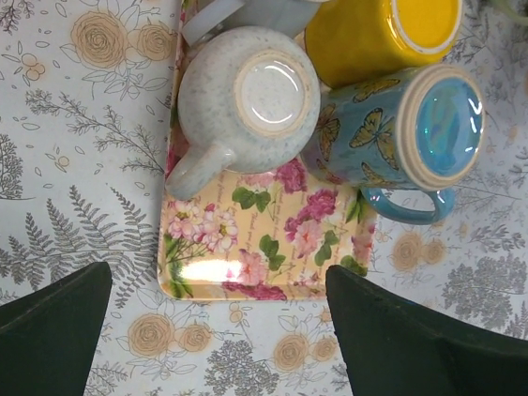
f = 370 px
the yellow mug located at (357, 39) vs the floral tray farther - the floral tray
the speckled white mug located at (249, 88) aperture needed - 9.2 centimetres
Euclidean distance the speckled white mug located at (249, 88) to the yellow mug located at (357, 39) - 11.5 centimetres
